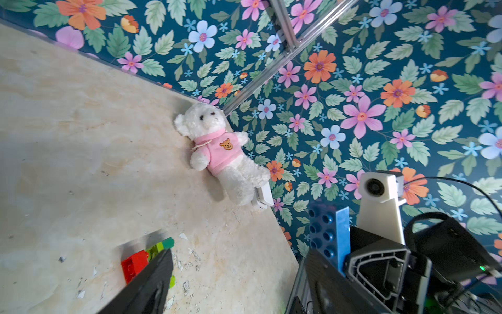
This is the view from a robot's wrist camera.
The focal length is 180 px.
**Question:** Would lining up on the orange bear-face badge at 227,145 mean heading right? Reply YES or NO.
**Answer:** NO

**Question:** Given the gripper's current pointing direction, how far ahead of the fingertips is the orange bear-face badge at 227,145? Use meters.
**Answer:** About 0.401 metres

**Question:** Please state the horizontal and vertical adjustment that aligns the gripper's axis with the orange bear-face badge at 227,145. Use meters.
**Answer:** Left 0.042 metres and down 0.109 metres

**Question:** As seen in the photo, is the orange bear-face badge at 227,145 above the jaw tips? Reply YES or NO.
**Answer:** YES

